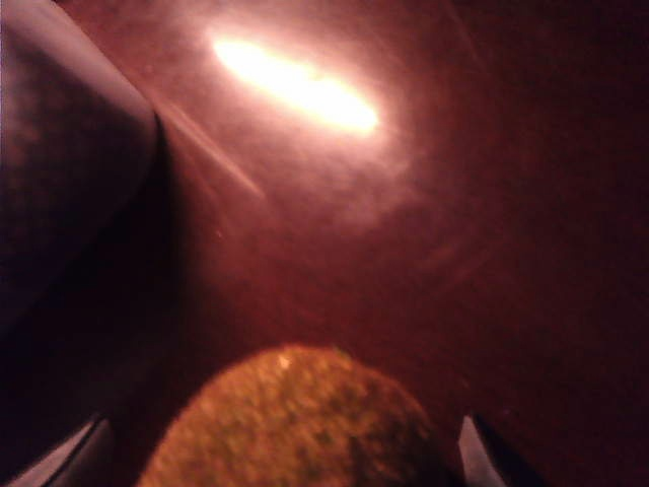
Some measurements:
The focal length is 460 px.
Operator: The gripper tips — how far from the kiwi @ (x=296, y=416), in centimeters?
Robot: ~2.5 cm
